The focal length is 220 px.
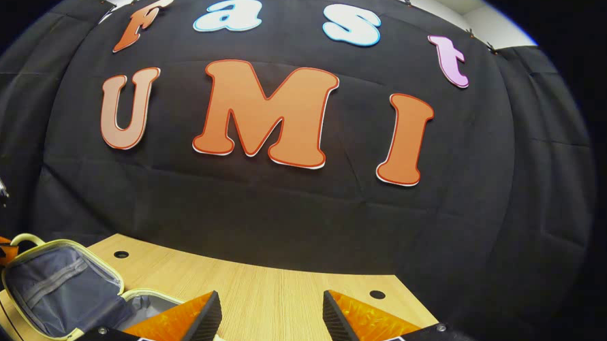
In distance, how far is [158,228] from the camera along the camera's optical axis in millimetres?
566

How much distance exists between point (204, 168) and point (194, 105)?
0.666ft

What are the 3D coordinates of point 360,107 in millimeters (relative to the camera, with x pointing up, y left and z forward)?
(197, -158, 557)

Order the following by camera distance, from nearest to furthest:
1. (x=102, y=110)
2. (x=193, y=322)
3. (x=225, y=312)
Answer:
(x=193, y=322), (x=225, y=312), (x=102, y=110)

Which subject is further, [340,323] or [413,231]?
[413,231]

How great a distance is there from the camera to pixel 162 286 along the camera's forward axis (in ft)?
1.267

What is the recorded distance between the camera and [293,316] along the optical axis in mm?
403

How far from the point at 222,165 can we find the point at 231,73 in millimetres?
292

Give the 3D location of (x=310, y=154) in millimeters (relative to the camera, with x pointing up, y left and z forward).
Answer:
(48, -20, 565)

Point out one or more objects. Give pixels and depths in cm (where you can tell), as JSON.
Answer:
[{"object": "table", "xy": [281, 294], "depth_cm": 49.1}, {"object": "open suitcase", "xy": [35, 318]}]

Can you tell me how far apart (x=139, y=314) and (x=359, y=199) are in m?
0.636

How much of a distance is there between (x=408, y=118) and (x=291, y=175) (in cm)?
39.1

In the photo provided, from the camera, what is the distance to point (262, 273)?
581 millimetres

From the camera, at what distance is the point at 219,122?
532mm

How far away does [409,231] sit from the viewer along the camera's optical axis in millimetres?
631

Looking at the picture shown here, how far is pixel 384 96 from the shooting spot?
1.829 ft

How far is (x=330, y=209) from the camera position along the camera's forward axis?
1.956 ft

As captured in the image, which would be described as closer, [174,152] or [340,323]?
[340,323]
